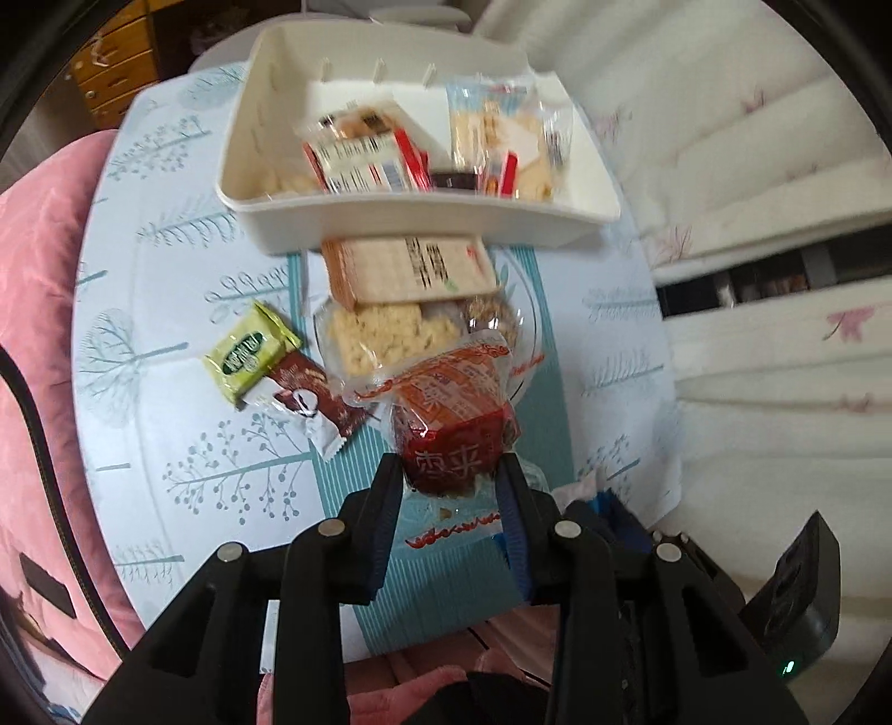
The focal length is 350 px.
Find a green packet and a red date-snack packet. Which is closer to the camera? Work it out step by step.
Green packet: at (261, 338), depth ≈ 21.4 cm
Red date-snack packet: at (453, 419), depth ≈ 11.2 cm
Depths: 11.2 < 21.4
Answer: red date-snack packet
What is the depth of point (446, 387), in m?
0.12
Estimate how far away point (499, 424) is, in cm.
11.8
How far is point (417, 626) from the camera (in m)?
0.25
